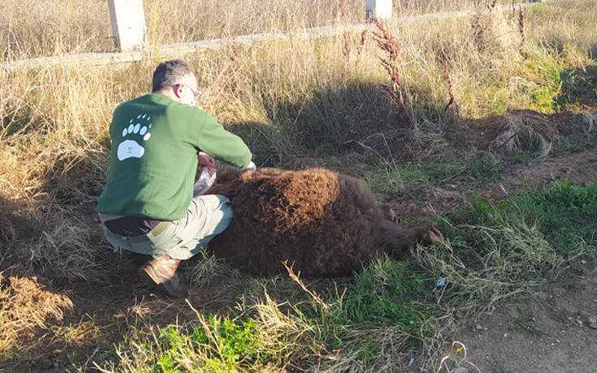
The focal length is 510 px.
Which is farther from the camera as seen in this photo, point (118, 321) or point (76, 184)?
point (76, 184)

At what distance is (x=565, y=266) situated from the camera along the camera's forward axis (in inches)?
139

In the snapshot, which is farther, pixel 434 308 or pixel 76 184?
pixel 76 184

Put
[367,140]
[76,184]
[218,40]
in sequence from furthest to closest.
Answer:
[218,40]
[367,140]
[76,184]

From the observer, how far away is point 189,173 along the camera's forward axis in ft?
11.8

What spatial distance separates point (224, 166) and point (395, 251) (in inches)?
70.2

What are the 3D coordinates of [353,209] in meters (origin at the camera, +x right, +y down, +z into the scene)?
(0.38, 0.16, 3.54)

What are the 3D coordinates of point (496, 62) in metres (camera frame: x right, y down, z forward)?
(2.90, -1.81, 7.47)

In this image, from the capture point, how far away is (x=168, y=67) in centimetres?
366

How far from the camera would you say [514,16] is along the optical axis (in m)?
9.15

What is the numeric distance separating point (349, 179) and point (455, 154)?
244cm

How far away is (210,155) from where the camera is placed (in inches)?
144

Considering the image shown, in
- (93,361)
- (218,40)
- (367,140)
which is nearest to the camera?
(93,361)

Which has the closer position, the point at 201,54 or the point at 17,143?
the point at 17,143

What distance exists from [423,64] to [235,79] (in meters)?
2.70

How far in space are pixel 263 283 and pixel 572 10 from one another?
35.3 feet

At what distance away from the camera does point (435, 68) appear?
23.2 ft

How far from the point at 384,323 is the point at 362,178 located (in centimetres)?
249

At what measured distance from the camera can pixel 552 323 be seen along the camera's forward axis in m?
3.07

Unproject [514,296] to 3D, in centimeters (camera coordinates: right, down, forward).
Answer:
(139, 71, 329)

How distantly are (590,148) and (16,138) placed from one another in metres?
6.08

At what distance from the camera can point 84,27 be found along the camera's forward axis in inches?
317

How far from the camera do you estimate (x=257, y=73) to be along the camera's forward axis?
22.0ft
